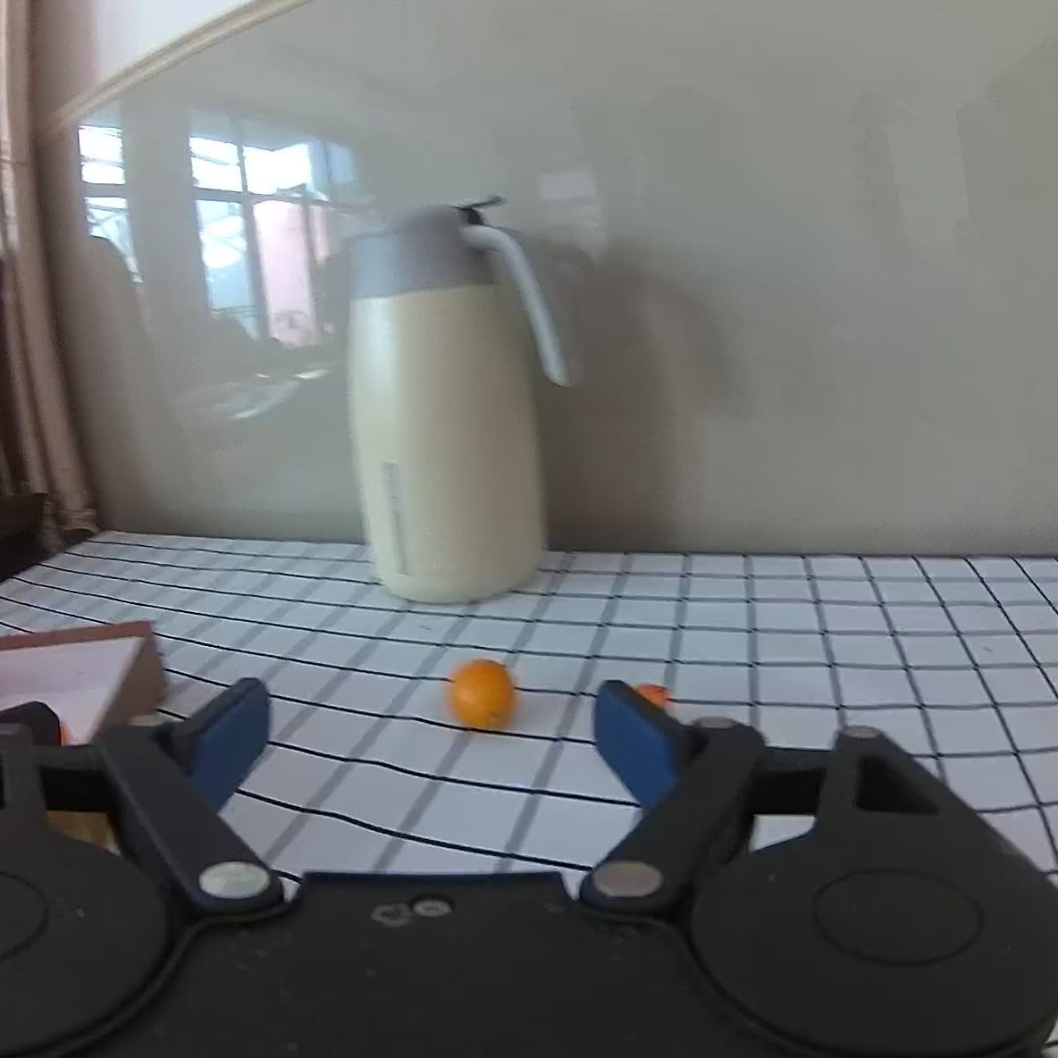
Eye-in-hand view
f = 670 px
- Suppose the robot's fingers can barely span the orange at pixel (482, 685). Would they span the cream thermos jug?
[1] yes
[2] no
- [2] no
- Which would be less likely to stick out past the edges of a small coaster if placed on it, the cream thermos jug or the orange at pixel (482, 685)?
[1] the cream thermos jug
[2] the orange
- [2] the orange
